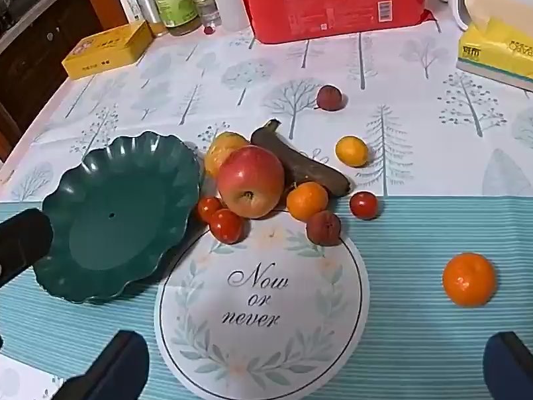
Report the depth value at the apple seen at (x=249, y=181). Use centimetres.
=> It's about 37.4 cm away.
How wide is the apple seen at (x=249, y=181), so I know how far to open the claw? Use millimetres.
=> I'd put it at 66 mm.
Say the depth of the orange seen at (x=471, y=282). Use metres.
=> Its depth is about 0.304 m.
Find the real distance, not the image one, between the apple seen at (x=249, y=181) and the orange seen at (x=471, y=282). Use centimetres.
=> Roughly 21.6 cm in a straight line.
